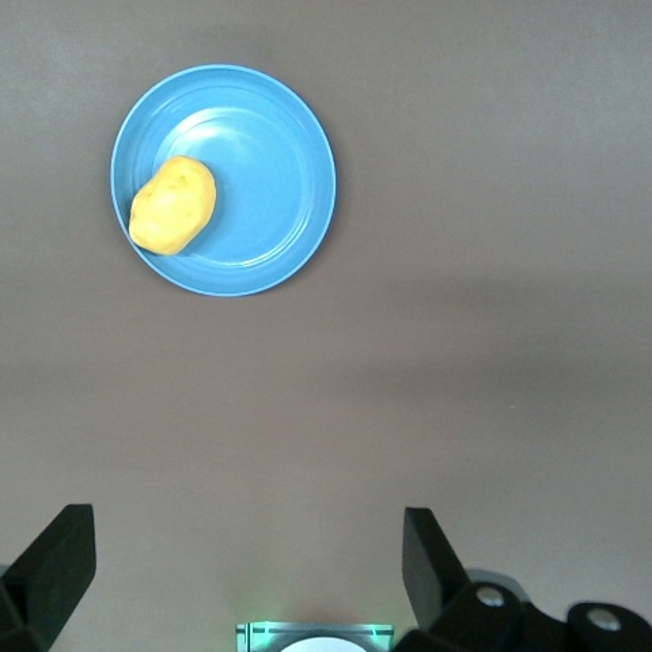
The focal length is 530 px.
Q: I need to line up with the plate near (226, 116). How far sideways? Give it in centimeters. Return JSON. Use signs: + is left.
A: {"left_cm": 4.2}
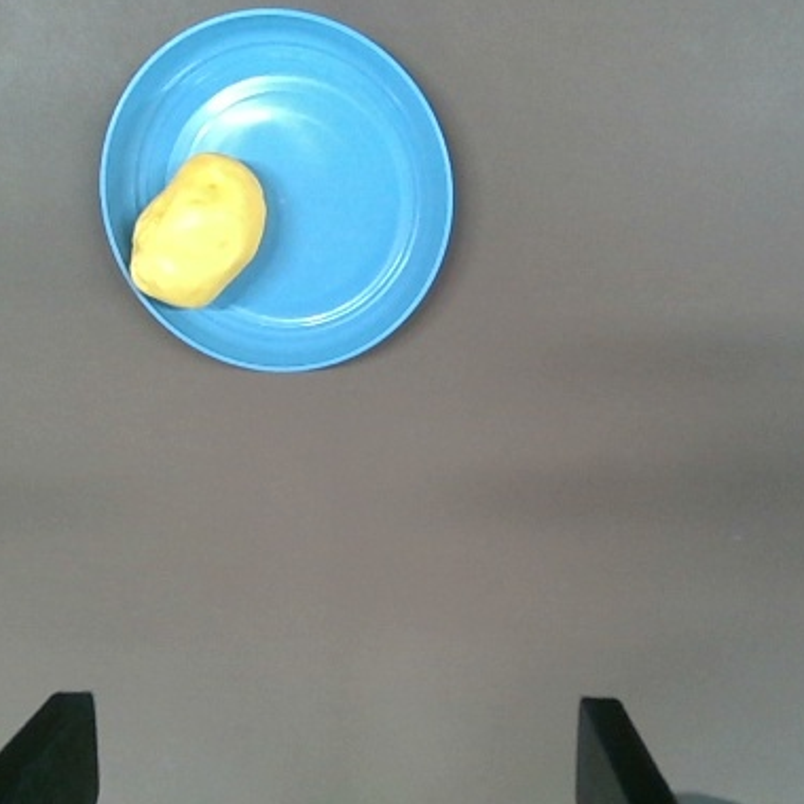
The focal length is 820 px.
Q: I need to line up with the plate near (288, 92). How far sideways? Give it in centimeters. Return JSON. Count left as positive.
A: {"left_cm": 4.9}
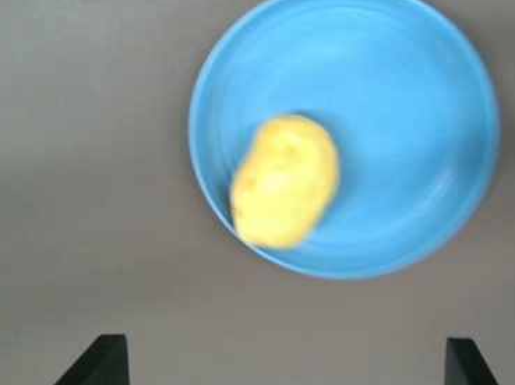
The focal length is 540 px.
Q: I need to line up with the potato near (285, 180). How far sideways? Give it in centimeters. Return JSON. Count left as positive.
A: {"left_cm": 1.3}
